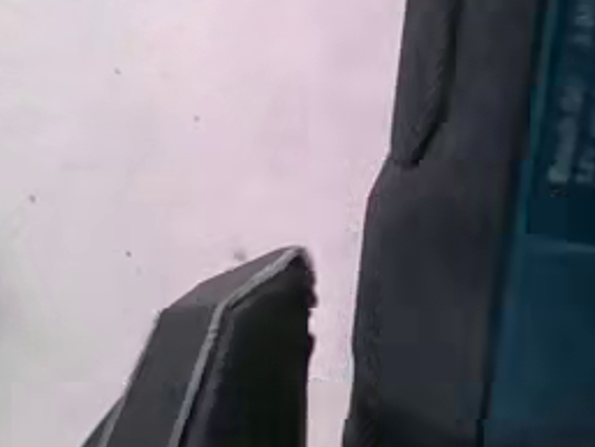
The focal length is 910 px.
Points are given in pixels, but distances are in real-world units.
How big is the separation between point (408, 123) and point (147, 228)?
0.050 meters

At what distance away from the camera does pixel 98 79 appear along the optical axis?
0.399 feet

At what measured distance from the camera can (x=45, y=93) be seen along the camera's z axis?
0.412ft

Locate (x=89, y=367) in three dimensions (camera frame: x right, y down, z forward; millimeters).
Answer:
(-28, 20, 134)

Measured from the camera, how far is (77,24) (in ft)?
0.397

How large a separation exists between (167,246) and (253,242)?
0.012m

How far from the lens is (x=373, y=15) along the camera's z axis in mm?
106

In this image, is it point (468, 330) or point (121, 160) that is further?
point (121, 160)

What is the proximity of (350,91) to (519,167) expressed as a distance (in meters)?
0.037

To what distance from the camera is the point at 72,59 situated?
122 millimetres

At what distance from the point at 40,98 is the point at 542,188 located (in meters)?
0.075

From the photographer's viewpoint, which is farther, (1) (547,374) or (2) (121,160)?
(2) (121,160)

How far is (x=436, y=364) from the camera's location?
8.6 cm

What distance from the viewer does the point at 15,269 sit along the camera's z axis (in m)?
0.135

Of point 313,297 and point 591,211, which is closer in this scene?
point 591,211

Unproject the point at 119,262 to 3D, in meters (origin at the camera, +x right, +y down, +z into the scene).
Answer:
(-0.023, 0.005, 0.127)

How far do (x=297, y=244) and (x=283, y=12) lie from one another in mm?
29

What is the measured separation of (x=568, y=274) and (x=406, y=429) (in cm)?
2.4

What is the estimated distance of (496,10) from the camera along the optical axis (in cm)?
7.4

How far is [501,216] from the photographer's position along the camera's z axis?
78 mm

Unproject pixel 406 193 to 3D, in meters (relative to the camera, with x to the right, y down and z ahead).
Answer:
(0.010, -0.003, 0.086)
